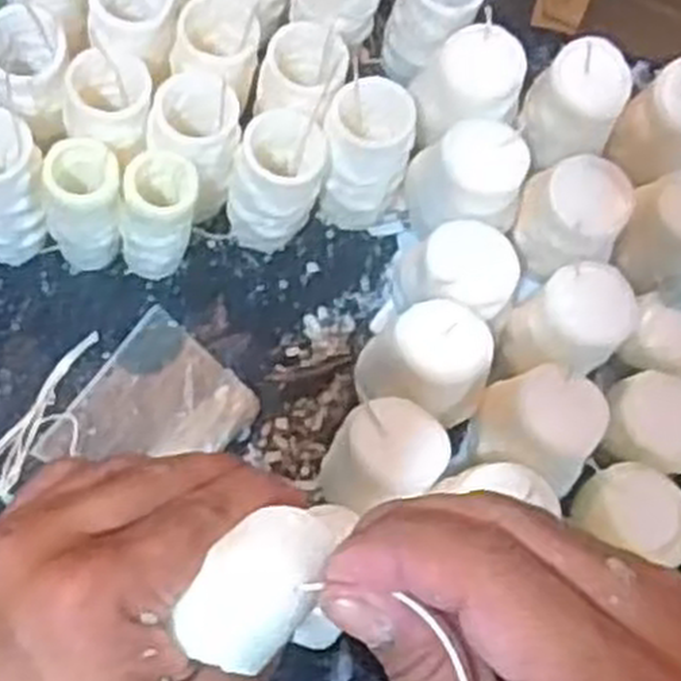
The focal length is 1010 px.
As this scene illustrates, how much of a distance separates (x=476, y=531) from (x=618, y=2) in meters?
1.221

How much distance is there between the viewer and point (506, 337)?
734mm

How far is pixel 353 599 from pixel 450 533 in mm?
32

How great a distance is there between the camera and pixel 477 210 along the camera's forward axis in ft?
2.358

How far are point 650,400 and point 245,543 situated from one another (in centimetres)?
49.2

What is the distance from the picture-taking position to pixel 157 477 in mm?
275

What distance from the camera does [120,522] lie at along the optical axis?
0.848ft

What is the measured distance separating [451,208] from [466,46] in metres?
0.116

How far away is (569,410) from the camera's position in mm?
651

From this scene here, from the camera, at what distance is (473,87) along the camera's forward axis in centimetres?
73.9

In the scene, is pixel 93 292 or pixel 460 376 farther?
pixel 93 292

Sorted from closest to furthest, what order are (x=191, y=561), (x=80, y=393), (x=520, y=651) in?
(x=520, y=651) < (x=191, y=561) < (x=80, y=393)

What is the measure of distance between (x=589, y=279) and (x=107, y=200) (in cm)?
32.4

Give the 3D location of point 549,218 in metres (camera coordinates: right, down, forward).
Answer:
(0.145, -0.085, 0.722)

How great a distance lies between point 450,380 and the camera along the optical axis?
0.651 metres

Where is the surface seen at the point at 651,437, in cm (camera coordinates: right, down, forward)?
(20.4, 6.4, 68.3)

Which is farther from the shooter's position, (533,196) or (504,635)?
(533,196)

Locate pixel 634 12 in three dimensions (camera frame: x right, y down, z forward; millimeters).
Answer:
(367, -411, 1318)

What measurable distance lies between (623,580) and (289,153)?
546 mm

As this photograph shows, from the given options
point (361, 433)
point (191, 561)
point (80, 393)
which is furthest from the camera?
point (80, 393)

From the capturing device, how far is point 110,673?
231 millimetres

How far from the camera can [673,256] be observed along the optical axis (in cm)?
72.4
